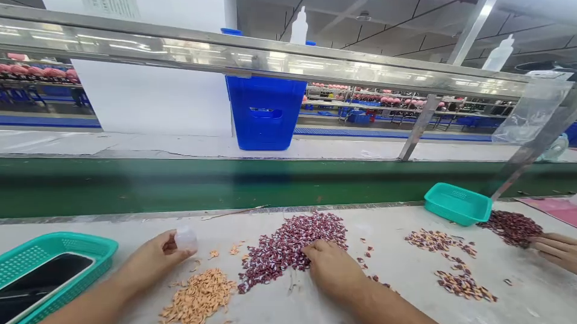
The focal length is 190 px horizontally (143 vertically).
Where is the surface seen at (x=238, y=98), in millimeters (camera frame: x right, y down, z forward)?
(-213, -359, 819)

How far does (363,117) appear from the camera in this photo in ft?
18.60

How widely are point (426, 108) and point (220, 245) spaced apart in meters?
1.11

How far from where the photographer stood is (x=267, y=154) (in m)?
0.96

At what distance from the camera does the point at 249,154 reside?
94.0cm

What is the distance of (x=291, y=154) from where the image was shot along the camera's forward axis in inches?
38.35

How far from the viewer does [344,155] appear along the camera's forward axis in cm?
102.5

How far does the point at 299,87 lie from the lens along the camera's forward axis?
81.7 cm

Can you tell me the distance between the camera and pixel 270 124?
908 mm

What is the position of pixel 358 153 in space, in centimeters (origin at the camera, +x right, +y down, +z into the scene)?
(39.2, -5.9, 106.3)

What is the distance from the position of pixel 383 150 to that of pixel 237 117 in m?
0.87

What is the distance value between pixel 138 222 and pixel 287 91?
76.6cm

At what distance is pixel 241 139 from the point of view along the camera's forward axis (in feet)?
3.08

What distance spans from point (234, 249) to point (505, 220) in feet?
2.67

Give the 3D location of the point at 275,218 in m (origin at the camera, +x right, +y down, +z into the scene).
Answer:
(-0.035, 0.199, 0.507)

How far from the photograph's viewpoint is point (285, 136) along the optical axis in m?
0.97
